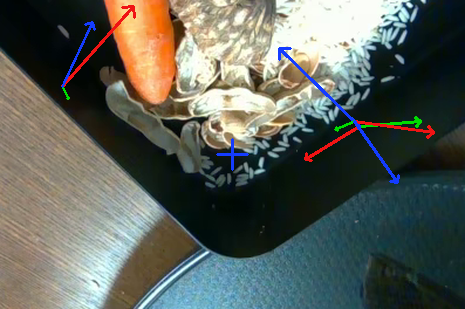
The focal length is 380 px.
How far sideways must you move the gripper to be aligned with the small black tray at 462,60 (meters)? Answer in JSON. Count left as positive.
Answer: {"left_m": -0.124}
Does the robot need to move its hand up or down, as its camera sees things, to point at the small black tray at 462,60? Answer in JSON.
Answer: {"answer": "up"}
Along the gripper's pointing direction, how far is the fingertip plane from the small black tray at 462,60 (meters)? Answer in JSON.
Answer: {"answer_m": 0.094}
